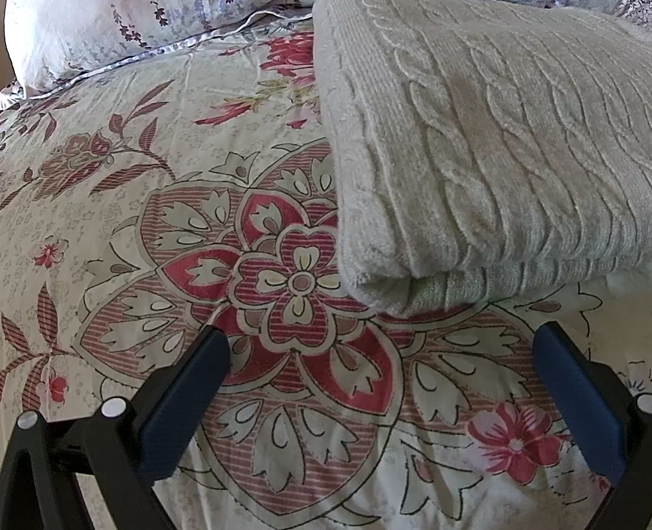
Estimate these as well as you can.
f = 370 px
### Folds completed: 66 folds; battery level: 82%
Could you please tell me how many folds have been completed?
66 folds have been completed.

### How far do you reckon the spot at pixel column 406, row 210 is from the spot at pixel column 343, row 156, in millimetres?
26 millimeters

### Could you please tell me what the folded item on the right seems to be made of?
It seems to be made of a soft knitted fabric, perhaps wool or a similar yarn.

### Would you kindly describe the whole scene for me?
A folded cream cable-knit item, which looks like a blanket, rests on a bed covered in cream fabric with red and pink floral patterns. A pale pillow with a flowery print lies at the top left. Two dark gripper fingers reach in from the lower corners.

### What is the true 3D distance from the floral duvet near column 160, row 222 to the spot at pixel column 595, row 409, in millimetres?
I'd say 174 millimeters.

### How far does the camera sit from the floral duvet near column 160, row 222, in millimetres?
The depth is 155 millimeters.

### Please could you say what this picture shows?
It shows a gripper above a flower-patterned bed with a folded knitted item and a pillow on it.

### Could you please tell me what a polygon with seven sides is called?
A polygon with seven sides is called a heptagon.

